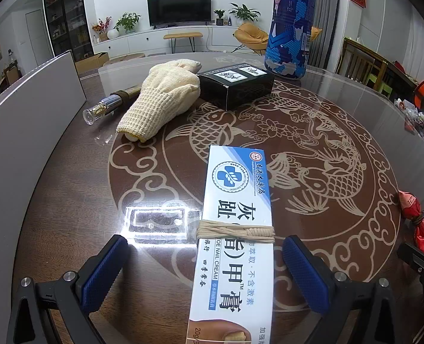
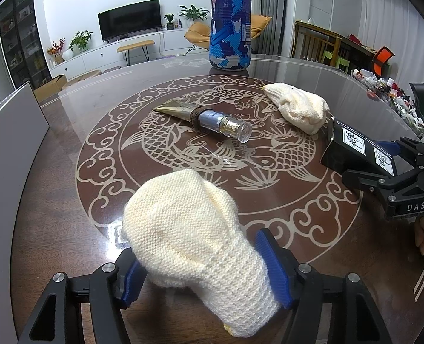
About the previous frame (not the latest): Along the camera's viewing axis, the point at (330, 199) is 13.9 centimeters out.
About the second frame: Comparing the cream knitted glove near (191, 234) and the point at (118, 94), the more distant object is the point at (118, 94).
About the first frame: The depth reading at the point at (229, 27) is 198.7 centimeters.
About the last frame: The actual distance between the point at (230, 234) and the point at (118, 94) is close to 31.1 centimeters.
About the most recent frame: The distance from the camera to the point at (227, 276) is 7.8 centimeters.
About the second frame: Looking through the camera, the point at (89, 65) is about 188.1 centimeters away.
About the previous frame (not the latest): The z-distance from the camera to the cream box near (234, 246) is 9.8 centimeters.
